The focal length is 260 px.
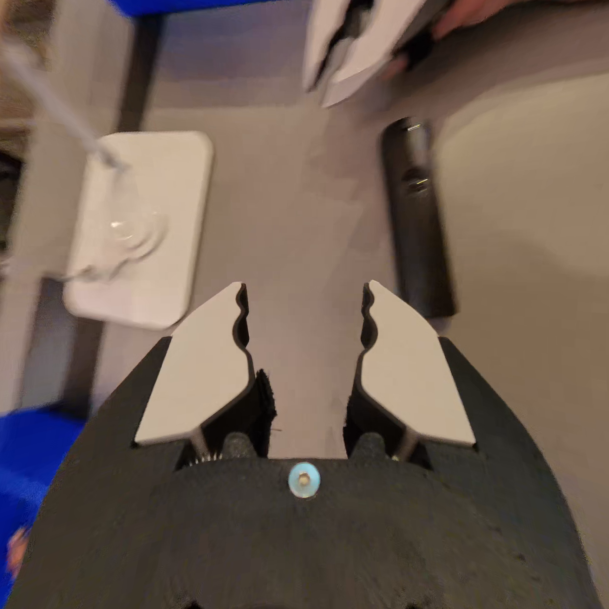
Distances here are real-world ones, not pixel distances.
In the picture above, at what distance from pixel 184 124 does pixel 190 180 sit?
74 millimetres

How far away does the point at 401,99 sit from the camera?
0.246 m

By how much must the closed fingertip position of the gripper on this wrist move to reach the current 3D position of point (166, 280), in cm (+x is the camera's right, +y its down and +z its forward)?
(-15.5, -1.6, 14.3)

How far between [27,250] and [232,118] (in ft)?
1.062

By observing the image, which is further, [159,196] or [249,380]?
[159,196]

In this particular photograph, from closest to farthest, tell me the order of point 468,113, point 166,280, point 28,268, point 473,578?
point 473,578, point 468,113, point 166,280, point 28,268

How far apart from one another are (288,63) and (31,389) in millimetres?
495

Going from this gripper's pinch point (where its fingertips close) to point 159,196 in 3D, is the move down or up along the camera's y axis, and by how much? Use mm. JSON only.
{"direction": "up", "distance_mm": 115}

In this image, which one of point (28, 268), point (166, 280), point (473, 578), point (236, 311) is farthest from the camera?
point (28, 268)

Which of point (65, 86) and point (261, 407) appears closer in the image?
point (261, 407)

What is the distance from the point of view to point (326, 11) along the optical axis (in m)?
0.187

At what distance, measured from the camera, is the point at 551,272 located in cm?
20.9

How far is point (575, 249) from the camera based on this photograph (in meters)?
0.206

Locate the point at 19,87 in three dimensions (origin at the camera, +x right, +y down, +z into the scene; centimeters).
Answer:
(-168.5, -128.0, 150.9)

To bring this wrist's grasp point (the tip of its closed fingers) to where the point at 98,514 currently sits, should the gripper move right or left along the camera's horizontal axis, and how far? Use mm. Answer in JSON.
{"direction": "left", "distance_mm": 39}

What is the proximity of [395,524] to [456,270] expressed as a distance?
0.227m

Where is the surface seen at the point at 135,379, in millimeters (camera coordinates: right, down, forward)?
(-49, 22, 74)

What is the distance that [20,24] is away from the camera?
1540mm

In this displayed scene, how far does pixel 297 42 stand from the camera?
0.275m

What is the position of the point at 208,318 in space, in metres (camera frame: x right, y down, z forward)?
(-0.037, 0.006, 0.098)

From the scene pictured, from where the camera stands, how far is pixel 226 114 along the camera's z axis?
0.288 metres

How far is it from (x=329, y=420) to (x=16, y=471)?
0.254 metres

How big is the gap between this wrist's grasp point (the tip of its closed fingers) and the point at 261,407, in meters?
0.166

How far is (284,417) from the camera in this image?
250 millimetres

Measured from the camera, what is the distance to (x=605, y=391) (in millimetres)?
195

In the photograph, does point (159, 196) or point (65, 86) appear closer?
point (159, 196)

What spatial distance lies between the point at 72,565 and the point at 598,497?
31.5 centimetres
